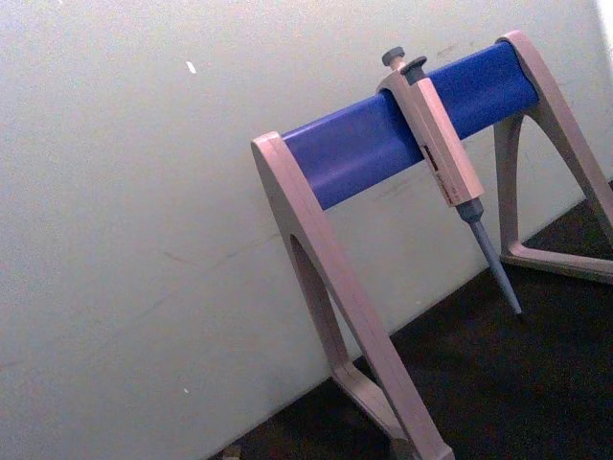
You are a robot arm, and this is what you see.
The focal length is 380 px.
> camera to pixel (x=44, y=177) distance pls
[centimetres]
~32.1 centimetres
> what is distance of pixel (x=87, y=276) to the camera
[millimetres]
~344 millimetres
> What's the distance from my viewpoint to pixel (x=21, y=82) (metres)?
~0.305 metres
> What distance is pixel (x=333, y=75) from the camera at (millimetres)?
~394 millimetres
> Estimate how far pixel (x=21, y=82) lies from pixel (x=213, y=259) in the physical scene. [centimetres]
~21.7 centimetres
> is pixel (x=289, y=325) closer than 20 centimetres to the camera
no
